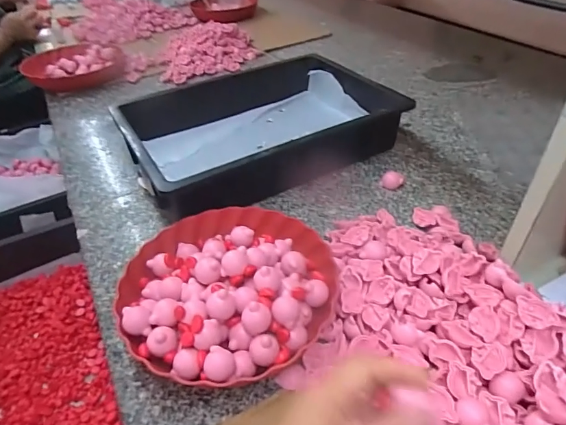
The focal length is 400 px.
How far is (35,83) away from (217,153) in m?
0.554

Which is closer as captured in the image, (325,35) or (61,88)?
(61,88)

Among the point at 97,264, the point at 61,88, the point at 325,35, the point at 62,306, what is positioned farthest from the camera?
the point at 325,35

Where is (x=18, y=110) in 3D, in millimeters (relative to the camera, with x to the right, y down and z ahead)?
(-791, -307, 1205)

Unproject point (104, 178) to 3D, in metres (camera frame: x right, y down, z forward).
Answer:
(-0.305, -0.058, 0.688)

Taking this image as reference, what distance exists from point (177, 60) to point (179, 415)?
877 millimetres

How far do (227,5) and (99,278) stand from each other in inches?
44.43

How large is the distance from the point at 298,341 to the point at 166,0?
1.478 meters

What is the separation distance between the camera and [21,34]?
3.797ft

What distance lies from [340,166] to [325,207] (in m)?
0.104

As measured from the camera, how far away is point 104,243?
1.854 feet

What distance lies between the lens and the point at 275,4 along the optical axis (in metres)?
1.420

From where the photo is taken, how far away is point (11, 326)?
0.730m

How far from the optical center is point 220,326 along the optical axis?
0.398 meters

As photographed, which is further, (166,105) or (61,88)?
(61,88)

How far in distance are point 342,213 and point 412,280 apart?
175mm

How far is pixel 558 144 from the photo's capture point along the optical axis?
1.160ft

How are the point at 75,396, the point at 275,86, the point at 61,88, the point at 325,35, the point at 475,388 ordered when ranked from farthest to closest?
1. the point at 325,35
2. the point at 61,88
3. the point at 275,86
4. the point at 75,396
5. the point at 475,388

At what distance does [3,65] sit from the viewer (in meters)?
1.185

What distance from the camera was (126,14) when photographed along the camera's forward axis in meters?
1.218

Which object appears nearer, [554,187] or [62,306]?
[554,187]

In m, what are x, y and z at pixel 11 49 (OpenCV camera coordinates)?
(-0.815, -0.491, 1.210)

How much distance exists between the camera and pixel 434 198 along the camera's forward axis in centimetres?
61.5
